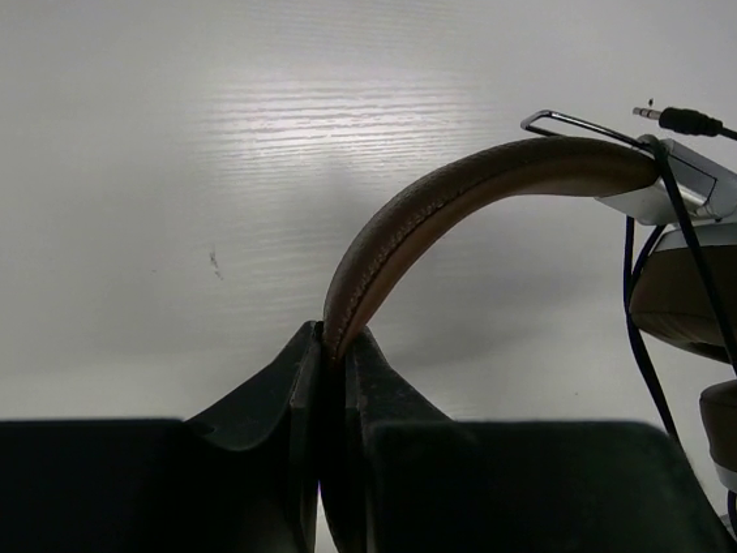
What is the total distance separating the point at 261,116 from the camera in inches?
9.63

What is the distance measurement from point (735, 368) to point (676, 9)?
282 millimetres

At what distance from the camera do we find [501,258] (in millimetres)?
282

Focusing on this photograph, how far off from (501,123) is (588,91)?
0.211 feet

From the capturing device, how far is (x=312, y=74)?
9.95 inches

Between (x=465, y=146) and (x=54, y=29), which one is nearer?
(x=54, y=29)

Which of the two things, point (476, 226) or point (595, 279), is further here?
point (595, 279)

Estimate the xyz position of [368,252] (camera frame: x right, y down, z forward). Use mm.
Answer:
(0, -6, 124)

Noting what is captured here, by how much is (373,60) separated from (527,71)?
0.302ft

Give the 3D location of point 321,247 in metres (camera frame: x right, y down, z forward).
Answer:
(-0.023, -0.014, 0.252)

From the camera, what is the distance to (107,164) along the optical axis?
0.22 m

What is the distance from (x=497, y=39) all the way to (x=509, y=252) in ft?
0.39

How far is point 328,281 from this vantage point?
25.3cm

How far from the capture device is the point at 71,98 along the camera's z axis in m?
0.22

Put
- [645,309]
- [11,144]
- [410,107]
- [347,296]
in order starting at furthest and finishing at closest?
[410,107]
[11,144]
[645,309]
[347,296]

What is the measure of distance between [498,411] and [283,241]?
0.15 meters

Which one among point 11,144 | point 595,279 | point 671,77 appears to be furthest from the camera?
point 671,77

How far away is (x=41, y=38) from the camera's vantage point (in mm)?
216

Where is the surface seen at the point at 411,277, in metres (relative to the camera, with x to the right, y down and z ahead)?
(0.022, 0.000, 0.266)

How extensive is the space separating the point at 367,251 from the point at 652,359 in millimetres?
260

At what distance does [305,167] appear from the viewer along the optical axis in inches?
9.87

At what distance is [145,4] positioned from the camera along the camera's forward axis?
229 mm

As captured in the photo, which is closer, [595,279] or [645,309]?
[645,309]
